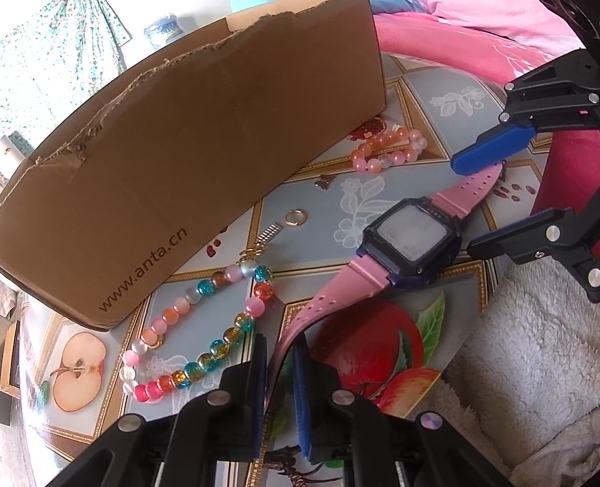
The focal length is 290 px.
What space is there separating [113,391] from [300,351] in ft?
0.41

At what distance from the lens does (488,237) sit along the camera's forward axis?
0.404 ft

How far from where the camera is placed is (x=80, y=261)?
0.392 feet

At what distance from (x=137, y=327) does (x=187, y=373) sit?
0.06m

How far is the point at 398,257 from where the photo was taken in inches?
4.84

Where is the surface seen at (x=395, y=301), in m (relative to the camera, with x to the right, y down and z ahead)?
(0.045, 0.026, 0.126)

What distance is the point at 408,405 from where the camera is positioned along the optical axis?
0.10 meters

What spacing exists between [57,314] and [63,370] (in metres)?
0.06

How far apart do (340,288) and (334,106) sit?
13.5 centimetres

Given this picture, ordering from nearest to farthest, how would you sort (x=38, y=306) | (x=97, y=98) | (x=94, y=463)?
(x=94, y=463), (x=38, y=306), (x=97, y=98)

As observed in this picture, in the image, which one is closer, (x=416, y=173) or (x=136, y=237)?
(x=136, y=237)

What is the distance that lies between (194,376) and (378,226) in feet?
0.38

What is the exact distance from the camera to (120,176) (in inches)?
4.60

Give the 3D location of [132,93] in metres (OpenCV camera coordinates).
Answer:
(-0.072, -0.071, 0.100)

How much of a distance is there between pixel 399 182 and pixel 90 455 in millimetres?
193

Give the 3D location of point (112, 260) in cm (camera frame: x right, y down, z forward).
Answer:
(-10.4, 0.7, 13.5)

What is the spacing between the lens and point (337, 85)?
178 mm

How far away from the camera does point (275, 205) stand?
0.603ft

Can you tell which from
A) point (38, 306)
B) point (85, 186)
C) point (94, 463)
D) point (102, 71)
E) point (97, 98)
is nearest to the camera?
point (94, 463)

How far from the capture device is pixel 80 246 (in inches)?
4.59

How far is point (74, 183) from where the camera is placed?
3.95 inches

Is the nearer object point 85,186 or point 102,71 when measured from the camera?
point 85,186

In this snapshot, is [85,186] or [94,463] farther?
[85,186]
